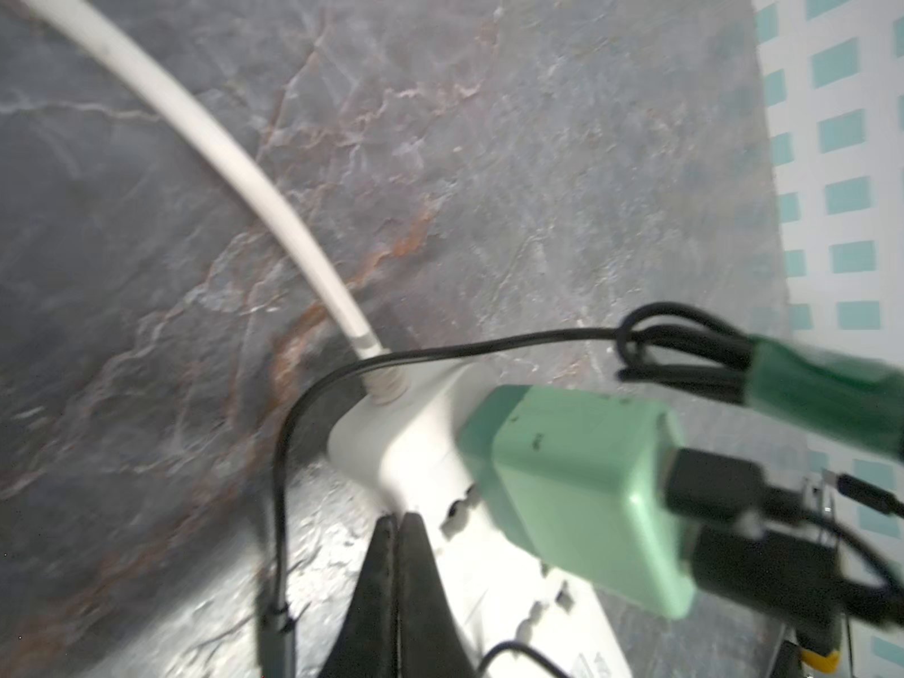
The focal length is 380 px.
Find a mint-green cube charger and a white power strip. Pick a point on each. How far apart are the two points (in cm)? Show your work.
Mint-green cube charger: at (566, 455), depth ≈ 7.9 cm
White power strip: at (392, 443), depth ≈ 9.6 cm
Offset across the image ≈ 3.6 cm
Depth offset = 9.6 - 7.9 = 1.7 cm
Distance = sqrt(offset across the image^2 + depth offset^2) = sqrt(3.6^2 + 1.7^2) = 4.0 cm
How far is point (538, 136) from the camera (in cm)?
17.4
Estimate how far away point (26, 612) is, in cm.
7.9
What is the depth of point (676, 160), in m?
0.252
